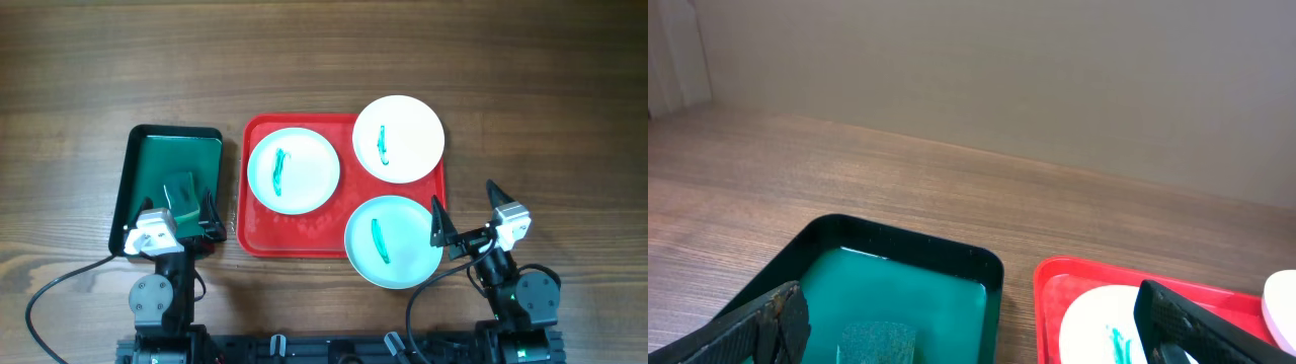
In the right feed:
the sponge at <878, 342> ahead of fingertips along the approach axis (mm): 84
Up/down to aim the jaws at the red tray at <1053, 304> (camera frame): down
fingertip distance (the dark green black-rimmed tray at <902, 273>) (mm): 243
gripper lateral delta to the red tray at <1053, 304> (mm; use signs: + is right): 78
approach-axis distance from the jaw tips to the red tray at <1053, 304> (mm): 165
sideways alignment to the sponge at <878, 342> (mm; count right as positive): -66
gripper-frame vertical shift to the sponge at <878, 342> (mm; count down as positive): 127
